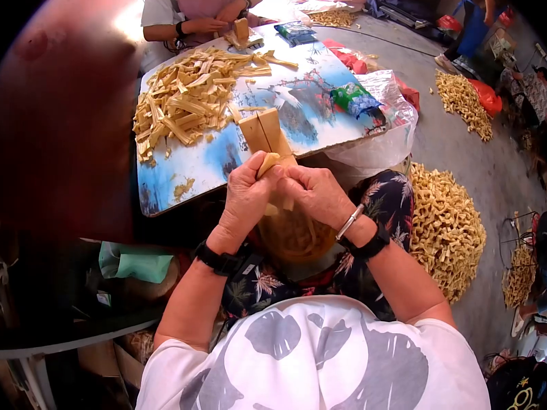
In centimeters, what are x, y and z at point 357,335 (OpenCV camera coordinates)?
(10.6, 16.1, 21.0)

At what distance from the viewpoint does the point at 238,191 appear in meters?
0.277

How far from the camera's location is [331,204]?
27.8 centimetres

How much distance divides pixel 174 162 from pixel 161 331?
1.131ft

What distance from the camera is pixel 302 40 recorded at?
49.9cm

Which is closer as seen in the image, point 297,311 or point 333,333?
point 333,333

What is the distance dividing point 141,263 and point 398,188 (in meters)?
0.764

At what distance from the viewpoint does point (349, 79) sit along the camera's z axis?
0.450 metres

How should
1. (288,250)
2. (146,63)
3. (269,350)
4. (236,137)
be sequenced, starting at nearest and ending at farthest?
(269,350), (236,137), (288,250), (146,63)

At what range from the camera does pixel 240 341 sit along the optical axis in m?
0.227

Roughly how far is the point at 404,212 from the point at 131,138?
26.31 inches

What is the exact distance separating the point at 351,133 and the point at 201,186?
32.6 cm

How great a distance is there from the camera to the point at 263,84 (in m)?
0.461

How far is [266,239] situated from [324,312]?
351 mm

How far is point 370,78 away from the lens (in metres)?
0.536

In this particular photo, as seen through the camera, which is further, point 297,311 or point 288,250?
point 288,250

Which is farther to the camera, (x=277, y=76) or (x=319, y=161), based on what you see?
(x=319, y=161)

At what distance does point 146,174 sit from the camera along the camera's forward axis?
43.0cm

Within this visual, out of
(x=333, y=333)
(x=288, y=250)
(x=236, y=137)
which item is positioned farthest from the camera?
(x=288, y=250)

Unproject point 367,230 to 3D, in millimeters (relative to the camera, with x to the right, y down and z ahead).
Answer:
(127, 32, 265)

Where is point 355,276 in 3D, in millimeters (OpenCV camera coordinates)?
(176, 149, 407)

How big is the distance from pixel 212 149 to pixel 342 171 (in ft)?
1.386

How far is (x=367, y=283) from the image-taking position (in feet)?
1.252
